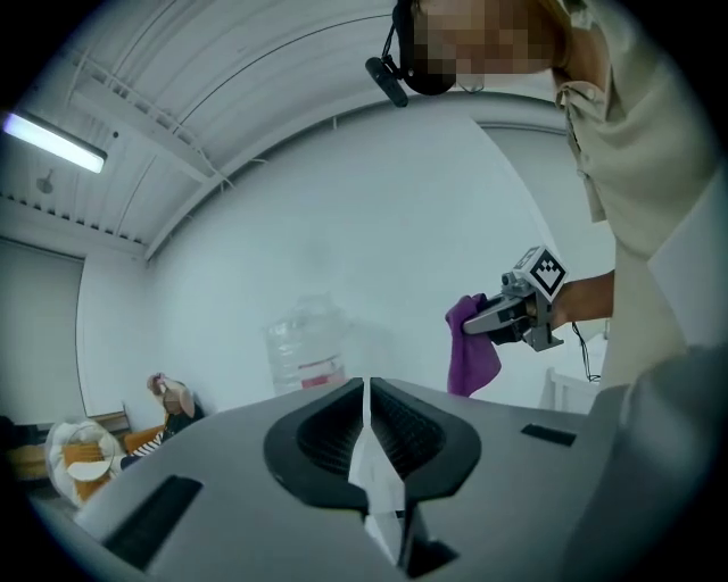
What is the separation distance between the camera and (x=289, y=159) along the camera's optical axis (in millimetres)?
1025

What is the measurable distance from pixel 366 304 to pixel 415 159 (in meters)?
0.85

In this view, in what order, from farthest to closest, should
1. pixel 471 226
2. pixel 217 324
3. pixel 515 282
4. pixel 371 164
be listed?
1. pixel 217 324
2. pixel 371 164
3. pixel 471 226
4. pixel 515 282

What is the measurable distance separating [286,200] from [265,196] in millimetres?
225

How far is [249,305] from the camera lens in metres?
0.97

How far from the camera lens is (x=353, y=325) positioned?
31.58 inches

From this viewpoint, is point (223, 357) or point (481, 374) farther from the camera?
point (223, 357)

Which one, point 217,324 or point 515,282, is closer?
point 515,282

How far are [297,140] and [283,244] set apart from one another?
0.91 metres

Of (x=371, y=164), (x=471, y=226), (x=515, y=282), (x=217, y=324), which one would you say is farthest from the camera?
(x=217, y=324)

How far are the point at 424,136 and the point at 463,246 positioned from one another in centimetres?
75.0

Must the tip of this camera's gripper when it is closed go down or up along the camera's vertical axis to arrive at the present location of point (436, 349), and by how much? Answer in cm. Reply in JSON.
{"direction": "down", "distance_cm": 21.0}

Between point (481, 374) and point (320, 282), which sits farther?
point (320, 282)

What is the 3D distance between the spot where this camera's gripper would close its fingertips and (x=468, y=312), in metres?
0.23

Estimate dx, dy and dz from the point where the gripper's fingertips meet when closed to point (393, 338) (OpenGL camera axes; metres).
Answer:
(0.123, -0.164, -0.645)

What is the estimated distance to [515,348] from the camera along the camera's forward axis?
616 millimetres

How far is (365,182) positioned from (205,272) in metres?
1.44

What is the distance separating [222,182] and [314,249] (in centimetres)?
143.6

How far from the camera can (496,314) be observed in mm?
226

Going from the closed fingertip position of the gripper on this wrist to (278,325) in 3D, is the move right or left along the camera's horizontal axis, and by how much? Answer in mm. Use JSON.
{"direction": "left", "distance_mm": 286}

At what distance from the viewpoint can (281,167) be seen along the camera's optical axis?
1034 mm

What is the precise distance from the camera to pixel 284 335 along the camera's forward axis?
1.651 ft

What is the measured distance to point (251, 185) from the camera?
1091 mm

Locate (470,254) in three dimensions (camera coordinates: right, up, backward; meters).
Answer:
(0.490, 0.168, -0.710)

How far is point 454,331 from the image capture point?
0.875 ft

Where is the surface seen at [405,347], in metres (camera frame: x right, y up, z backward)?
(0.186, -0.257, -0.738)

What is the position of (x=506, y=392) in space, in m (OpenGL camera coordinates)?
(0.671, -0.483, -0.597)
